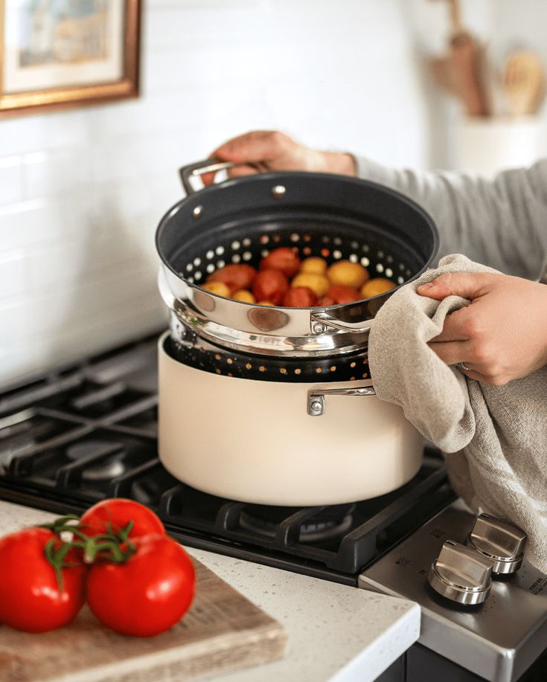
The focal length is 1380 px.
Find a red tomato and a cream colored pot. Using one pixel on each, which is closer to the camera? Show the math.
Red tomato: pixel (143, 587), depth ≈ 102.6 cm
Cream colored pot: pixel (281, 439), depth ≈ 120.0 cm
Depths: 102.6 < 120.0
Closer to the camera: red tomato
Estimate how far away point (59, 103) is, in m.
1.49
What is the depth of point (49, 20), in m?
1.45
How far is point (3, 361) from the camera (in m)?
1.52
